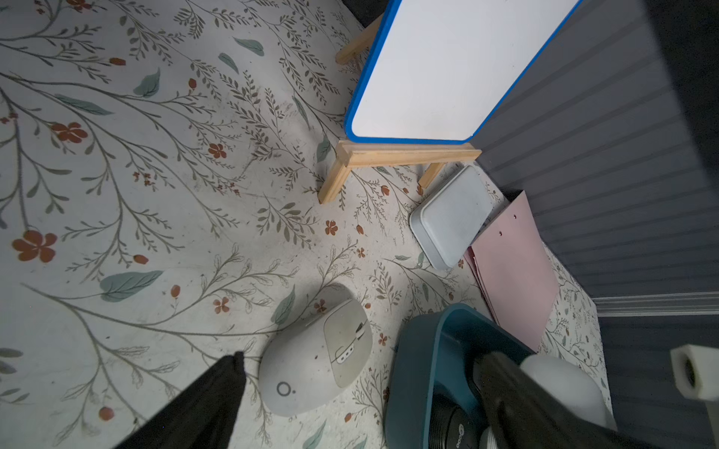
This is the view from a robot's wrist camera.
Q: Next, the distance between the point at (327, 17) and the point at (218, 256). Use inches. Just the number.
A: 14.2
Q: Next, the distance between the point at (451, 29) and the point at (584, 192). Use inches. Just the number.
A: 21.8
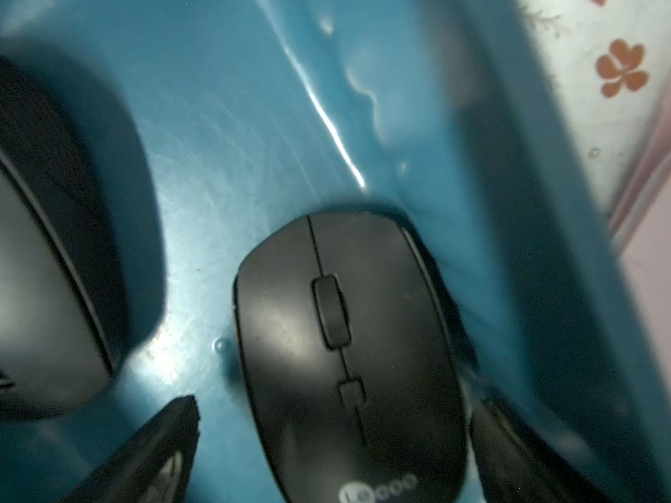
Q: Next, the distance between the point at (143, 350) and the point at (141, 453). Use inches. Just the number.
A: 1.8
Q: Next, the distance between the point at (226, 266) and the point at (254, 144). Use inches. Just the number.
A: 1.5
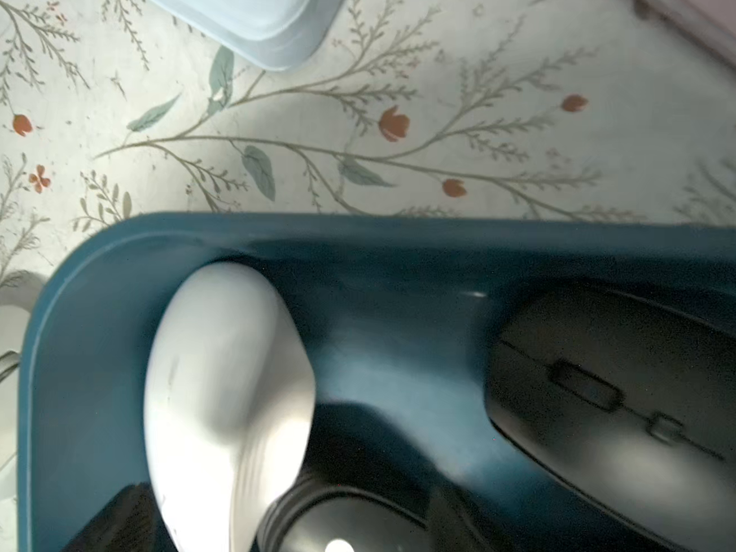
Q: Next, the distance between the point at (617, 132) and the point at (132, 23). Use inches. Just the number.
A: 7.5
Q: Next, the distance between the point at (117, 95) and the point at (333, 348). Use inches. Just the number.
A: 5.5
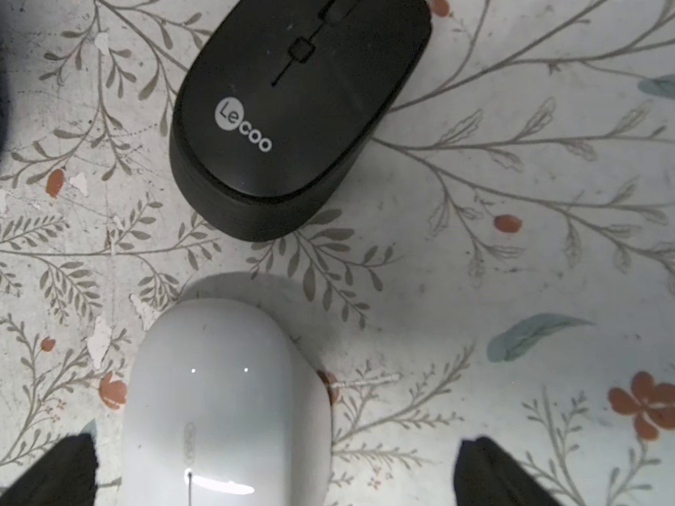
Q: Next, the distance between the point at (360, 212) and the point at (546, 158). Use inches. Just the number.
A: 2.4
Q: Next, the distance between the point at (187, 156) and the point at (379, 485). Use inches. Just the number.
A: 4.8
